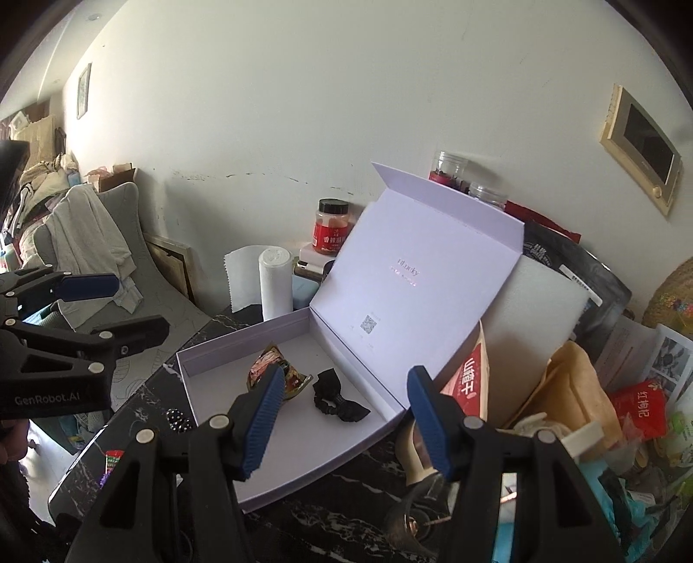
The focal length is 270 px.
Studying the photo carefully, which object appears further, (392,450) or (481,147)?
(481,147)

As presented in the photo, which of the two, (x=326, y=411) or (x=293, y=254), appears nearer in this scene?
(x=326, y=411)

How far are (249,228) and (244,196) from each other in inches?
3.53

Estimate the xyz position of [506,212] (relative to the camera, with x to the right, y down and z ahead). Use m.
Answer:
(0.279, -0.151, 0.381)

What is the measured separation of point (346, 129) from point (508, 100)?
31.9 centimetres

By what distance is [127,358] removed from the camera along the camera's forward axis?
62.6 centimetres

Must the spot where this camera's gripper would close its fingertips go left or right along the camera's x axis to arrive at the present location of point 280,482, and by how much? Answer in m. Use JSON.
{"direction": "left", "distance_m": 0.077}

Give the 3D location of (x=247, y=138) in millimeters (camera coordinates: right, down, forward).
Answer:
(-238, -395, 535)

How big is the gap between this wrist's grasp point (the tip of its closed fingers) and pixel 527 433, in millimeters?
190

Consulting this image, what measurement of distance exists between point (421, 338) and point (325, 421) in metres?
0.167

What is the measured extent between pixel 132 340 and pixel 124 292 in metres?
0.879

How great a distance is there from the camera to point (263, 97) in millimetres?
461

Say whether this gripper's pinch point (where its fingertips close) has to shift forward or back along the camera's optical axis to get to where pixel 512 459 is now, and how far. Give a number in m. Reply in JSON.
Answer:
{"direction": "back", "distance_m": 0.070}

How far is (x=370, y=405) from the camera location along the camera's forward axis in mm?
355

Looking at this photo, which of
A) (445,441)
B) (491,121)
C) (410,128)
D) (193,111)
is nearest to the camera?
(445,441)

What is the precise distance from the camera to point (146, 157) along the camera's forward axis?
2.294 feet

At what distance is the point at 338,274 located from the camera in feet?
1.329

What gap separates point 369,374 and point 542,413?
0.219 metres

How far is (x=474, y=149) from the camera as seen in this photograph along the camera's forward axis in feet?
1.232

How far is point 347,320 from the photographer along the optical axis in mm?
374

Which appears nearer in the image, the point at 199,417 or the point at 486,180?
the point at 199,417

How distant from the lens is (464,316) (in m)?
0.275

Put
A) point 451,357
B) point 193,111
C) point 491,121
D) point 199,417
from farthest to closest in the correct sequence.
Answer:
1. point 193,111
2. point 491,121
3. point 199,417
4. point 451,357

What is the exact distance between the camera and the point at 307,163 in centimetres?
51.9

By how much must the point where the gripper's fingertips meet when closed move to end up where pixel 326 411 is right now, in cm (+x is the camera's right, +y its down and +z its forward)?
(-2.6, 11.3, 20.5)

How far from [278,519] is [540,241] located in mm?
508

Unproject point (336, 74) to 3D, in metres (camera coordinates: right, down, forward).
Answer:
(-0.016, -0.446, 0.387)
